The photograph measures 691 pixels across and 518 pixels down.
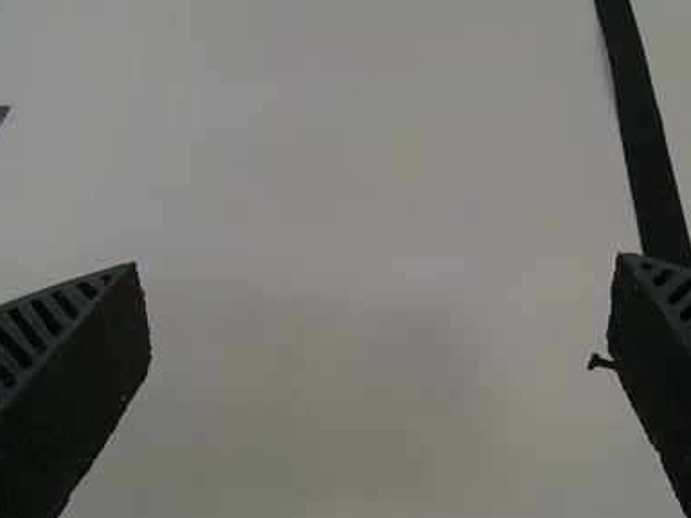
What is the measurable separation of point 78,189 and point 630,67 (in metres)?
0.33

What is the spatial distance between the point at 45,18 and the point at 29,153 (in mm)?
137

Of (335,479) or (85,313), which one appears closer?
(85,313)

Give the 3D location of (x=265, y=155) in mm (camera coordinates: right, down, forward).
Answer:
(-43, -57, 399)

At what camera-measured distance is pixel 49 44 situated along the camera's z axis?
482 mm

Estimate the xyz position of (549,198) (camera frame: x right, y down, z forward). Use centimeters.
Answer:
(10.6, -3.1, 36.0)

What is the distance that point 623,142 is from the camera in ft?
1.25

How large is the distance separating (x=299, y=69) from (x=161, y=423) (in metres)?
0.24

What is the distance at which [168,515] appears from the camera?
0.28 meters

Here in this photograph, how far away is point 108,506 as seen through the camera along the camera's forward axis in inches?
11.07

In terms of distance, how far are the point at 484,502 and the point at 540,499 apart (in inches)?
0.86

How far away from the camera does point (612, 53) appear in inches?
16.92

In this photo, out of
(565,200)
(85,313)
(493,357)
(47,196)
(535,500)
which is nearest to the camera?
(85,313)

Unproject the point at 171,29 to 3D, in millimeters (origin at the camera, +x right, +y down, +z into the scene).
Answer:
(-112, -150, 483)

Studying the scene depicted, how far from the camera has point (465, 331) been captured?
314mm

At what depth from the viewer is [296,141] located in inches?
15.90

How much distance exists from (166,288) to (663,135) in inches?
10.89

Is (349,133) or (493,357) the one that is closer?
(493,357)

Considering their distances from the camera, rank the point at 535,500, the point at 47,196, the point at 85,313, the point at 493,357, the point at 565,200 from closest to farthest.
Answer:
the point at 85,313 → the point at 535,500 → the point at 493,357 → the point at 565,200 → the point at 47,196

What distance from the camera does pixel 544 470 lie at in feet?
0.89

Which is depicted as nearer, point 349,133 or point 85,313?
point 85,313

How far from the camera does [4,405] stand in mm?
87

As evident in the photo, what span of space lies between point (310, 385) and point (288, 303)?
46 millimetres
